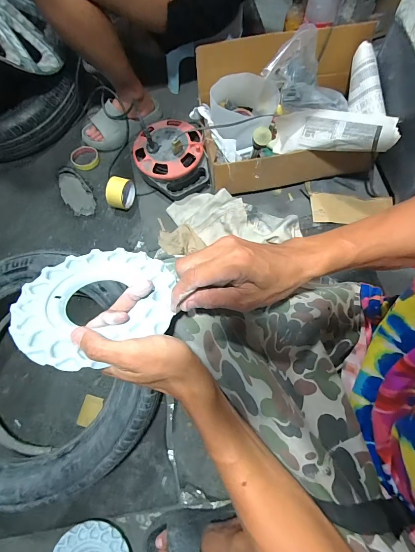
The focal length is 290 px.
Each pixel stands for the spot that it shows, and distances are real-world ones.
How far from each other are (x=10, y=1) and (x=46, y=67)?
0.183m

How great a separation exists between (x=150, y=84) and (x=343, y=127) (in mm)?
828

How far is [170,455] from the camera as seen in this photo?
2.244ft

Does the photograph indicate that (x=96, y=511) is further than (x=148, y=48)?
No

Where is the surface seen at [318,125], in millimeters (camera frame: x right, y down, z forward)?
(273, -372, 724)

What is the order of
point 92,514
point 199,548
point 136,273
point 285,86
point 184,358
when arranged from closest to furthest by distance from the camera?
point 184,358, point 136,273, point 199,548, point 92,514, point 285,86

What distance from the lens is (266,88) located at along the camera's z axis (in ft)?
2.546

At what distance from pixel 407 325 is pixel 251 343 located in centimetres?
16.2

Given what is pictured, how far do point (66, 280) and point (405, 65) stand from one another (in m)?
0.852

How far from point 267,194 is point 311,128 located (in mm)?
208

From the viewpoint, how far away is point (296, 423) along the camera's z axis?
29.5 cm

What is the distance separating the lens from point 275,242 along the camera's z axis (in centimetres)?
76.2

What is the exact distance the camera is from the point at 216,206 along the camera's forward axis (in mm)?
818

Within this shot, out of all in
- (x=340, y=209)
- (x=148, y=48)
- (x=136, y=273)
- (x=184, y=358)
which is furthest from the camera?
(x=148, y=48)

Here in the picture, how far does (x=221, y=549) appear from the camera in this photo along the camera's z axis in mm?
537

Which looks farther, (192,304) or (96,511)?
(96,511)

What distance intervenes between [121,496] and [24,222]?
0.787 meters

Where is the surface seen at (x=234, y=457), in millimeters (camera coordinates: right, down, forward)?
(23, 153, 248)

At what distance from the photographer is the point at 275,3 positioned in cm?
117.3

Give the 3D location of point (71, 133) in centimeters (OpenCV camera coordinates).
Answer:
(-46.1, -48.5, 99.7)

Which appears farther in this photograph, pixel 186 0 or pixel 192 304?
pixel 186 0

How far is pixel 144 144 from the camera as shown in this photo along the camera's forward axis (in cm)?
86.0

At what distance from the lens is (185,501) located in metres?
0.644
